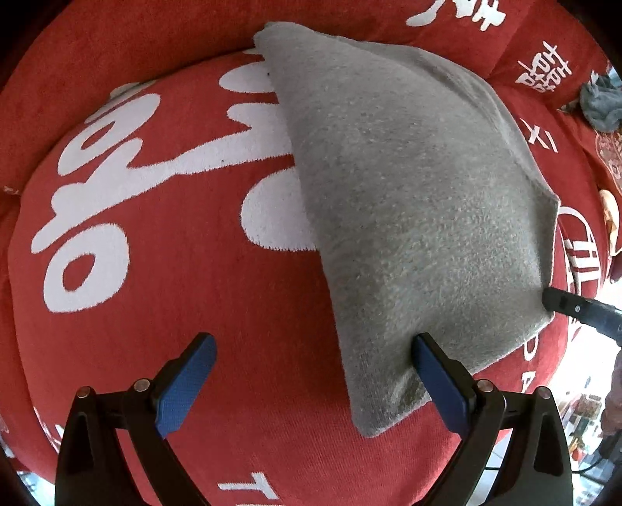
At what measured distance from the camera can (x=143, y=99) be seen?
0.155m

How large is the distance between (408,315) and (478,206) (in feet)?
0.264

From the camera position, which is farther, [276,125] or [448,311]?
[276,125]

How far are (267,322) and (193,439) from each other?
10.0 cm

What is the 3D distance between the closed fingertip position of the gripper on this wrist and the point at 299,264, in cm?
3.7

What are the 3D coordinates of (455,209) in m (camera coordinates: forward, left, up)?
(0.112, -0.077, 0.029)

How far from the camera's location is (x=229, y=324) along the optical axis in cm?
13.1

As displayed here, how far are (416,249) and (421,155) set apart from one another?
54 mm

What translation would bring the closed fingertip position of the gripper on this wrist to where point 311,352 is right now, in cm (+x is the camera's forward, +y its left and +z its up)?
(0.2, 0.1, -1.7)

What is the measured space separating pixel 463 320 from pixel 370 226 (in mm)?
72

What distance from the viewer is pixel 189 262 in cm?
13.5

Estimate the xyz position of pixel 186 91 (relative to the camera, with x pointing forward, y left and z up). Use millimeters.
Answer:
(158, 119, 160)

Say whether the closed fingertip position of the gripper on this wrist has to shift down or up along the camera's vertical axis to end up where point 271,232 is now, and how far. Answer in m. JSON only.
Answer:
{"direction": "up", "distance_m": 0.053}

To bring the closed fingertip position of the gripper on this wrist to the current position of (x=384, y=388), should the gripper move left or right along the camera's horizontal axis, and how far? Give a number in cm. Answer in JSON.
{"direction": "right", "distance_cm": 3.4}

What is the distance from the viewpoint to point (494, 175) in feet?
0.407

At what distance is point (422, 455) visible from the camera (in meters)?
0.117

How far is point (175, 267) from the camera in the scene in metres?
0.134

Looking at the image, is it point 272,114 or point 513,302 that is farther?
point 272,114

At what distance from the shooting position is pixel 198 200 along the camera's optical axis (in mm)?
142

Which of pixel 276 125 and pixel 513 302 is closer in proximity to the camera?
pixel 513 302

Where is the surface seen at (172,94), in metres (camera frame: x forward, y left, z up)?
(0.157, 0.135, 0.161)

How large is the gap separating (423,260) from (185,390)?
0.392ft

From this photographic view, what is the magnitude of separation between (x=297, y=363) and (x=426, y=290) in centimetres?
8.1

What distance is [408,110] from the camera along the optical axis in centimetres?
11.8

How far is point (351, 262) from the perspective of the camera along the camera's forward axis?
0.107 meters
